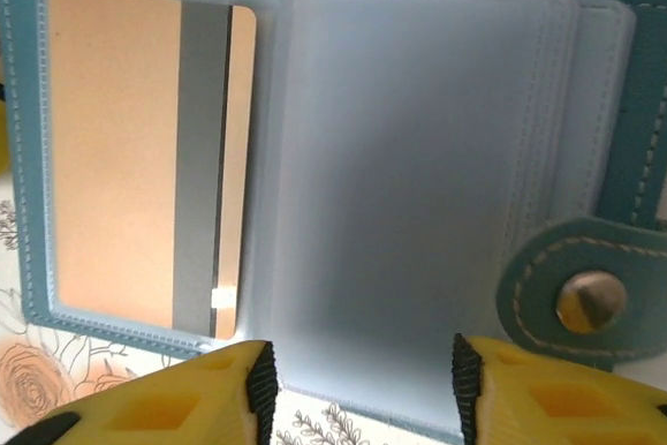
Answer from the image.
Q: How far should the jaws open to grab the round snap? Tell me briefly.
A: 0.5 inches or so.
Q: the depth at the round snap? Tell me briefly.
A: Roughly 3.1 inches.
